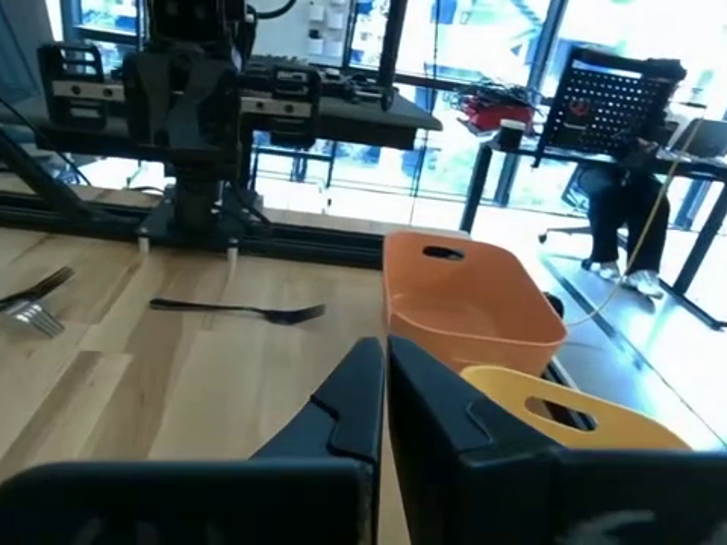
The distance between the lens and point (656, 35) is 3.33 meters.
The 3D distance between point (567, 200) and point (656, 35) comes to 1.23 meters.
Point (111, 423) appears at a camera distance of 0.34 meters.
